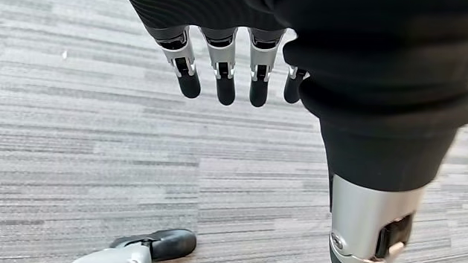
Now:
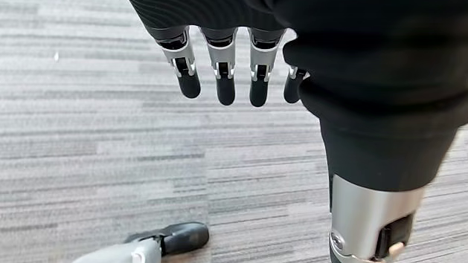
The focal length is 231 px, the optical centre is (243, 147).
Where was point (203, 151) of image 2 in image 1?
[198, 161]
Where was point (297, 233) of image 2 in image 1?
[281, 248]
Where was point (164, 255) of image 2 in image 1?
[152, 262]
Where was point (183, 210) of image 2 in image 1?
[172, 217]
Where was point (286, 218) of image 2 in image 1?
[271, 232]
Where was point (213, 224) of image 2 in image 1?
[201, 233]
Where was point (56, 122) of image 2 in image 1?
[56, 119]
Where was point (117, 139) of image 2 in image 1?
[115, 141]
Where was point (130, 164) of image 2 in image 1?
[125, 167]
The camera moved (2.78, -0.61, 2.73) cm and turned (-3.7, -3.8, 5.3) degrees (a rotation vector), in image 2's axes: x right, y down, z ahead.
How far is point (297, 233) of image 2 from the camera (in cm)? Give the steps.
In image 1: (281, 248)
Lens distortion: small
Corrected for the turn = (281, 248) rotated by (3.7, 3.8, -5.3) degrees = (304, 227)
Shift in x = 304 - 297 = 7 px, too small to triangulate
Estimated depth: about 63.4 cm
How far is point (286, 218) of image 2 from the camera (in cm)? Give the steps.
In image 1: (271, 232)
Lens distortion: small
Corrected for the turn = (271, 232) rotated by (3.7, 3.8, -5.3) degrees = (293, 213)
Shift in x = 293 - 286 = 7 px, too small to triangulate
Estimated depth: about 63.4 cm
